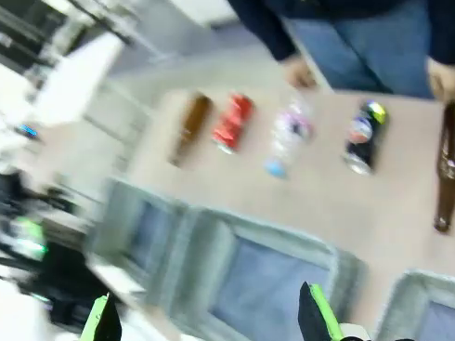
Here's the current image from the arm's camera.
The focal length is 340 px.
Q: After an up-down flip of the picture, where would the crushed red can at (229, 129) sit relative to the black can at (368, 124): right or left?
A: left
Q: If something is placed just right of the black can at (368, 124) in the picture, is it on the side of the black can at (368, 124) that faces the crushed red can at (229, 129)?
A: no
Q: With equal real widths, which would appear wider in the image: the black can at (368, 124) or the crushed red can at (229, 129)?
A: the black can
